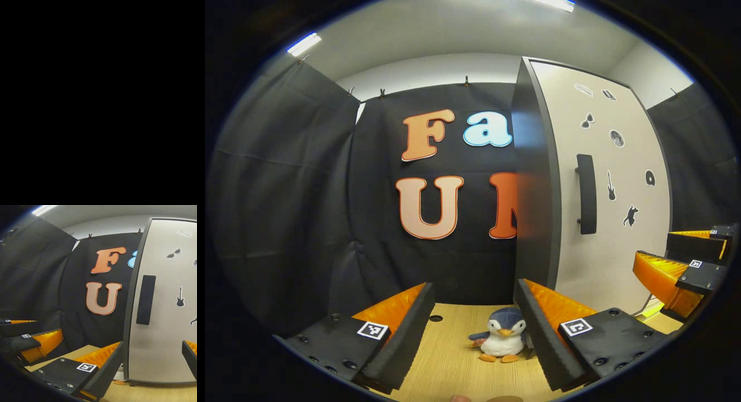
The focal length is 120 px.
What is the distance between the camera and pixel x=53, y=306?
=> Approx. 1.11 m.
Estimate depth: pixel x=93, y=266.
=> Approx. 1.00 m.
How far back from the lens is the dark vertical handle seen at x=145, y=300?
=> Approx. 0.27 m.
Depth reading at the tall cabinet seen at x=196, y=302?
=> Approx. 0.21 m.
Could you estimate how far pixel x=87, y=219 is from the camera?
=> Approx. 1.91 m.
